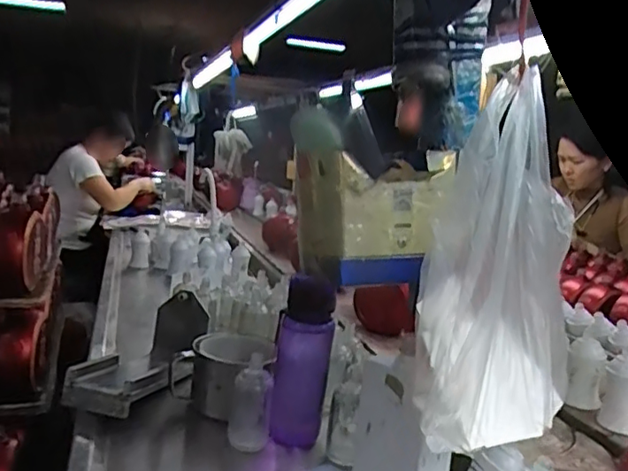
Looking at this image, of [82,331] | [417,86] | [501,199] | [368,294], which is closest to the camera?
[501,199]

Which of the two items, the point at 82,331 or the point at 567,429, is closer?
the point at 567,429

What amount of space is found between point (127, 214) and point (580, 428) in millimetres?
2245

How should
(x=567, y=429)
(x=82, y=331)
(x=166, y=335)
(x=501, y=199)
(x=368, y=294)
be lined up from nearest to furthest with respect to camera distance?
(x=501, y=199) → (x=567, y=429) → (x=166, y=335) → (x=368, y=294) → (x=82, y=331)

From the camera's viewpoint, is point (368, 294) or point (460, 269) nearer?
point (460, 269)

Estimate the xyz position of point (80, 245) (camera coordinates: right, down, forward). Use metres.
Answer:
(-1.018, 0.044, 2.581)

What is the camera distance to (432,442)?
0.50 meters

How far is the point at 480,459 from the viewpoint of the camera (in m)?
0.65

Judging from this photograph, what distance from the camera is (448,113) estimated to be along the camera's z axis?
665 mm

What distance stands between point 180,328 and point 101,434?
27.9 centimetres

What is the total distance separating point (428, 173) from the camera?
0.61 meters

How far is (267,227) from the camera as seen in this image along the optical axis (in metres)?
2.10

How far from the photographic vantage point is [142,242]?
180.8cm

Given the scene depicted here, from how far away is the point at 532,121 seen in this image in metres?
0.53

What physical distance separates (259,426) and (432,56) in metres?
0.51

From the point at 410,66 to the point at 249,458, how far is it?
0.53 m

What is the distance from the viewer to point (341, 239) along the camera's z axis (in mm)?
600

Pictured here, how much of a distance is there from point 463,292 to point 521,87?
0.620 feet

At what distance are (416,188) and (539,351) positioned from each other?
202mm

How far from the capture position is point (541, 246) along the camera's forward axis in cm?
52.9

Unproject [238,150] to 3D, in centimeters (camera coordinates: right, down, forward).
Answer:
(-30.2, -33.7, 236.8)

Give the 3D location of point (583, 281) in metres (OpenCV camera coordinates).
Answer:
(0.682, 0.115, 1.503)
